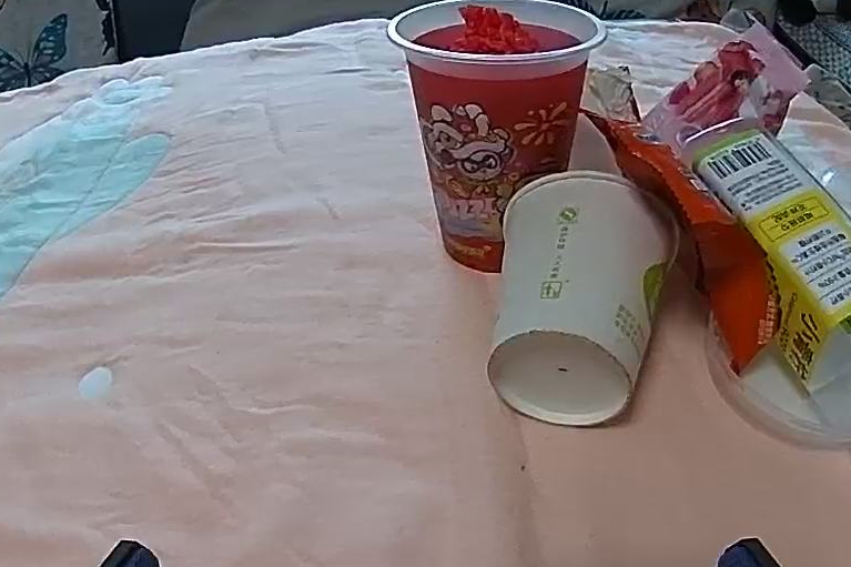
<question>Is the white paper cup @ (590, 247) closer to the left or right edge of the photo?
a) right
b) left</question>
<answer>a</answer>
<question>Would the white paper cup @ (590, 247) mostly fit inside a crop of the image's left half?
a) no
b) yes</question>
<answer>a</answer>
